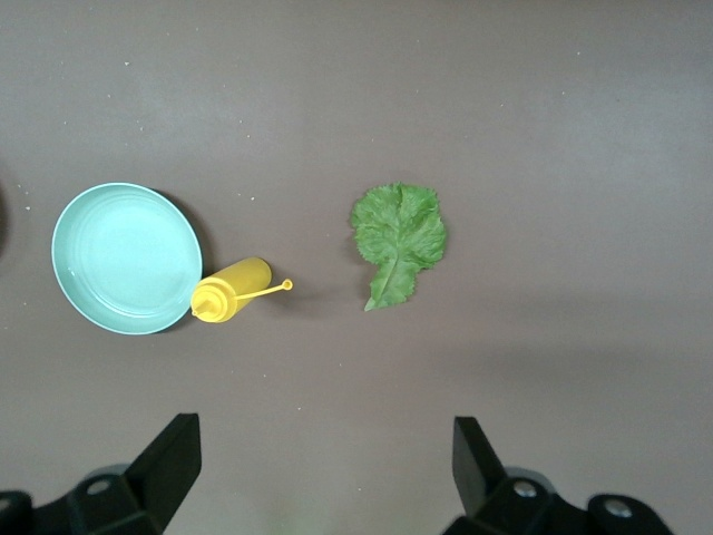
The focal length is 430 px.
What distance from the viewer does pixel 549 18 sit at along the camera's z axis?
0.498 metres

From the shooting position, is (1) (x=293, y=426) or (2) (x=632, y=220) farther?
(1) (x=293, y=426)

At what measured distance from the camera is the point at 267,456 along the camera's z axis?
0.622 meters

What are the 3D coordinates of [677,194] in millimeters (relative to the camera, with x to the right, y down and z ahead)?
(392, -92, 526)

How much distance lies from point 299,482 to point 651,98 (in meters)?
0.684

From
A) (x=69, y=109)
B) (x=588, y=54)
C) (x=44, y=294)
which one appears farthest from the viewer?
(x=44, y=294)

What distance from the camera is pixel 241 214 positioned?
21.95 inches

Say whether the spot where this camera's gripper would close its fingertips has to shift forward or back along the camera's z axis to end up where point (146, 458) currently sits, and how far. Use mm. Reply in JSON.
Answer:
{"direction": "back", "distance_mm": 45}

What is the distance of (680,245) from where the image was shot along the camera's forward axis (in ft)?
1.760

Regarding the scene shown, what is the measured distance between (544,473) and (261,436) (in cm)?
40.5

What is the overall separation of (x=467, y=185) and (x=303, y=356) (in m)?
0.311

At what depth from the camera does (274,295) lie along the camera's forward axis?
0.576 m

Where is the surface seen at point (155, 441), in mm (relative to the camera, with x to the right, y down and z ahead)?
(-61, 51, 127)

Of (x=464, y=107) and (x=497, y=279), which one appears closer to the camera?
(x=464, y=107)

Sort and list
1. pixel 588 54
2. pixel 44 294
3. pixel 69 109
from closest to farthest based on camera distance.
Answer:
1. pixel 588 54
2. pixel 69 109
3. pixel 44 294

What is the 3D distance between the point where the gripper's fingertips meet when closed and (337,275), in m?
0.407

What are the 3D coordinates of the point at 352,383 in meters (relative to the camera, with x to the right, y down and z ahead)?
(-0.010, 0.158, 0.594)

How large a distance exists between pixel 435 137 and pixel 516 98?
10.6 centimetres

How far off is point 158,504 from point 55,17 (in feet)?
2.092

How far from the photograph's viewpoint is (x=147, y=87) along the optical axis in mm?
535

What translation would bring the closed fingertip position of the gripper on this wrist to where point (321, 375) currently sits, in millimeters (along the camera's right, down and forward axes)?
(-42, 85, 430)

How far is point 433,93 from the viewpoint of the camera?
1.704 feet

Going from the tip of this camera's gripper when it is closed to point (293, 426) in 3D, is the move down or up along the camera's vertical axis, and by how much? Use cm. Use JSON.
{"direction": "down", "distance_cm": 16.3}

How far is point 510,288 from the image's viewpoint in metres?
0.558

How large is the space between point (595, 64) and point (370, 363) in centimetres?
46.2

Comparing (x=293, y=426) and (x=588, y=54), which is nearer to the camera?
(x=588, y=54)

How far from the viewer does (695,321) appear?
553 millimetres
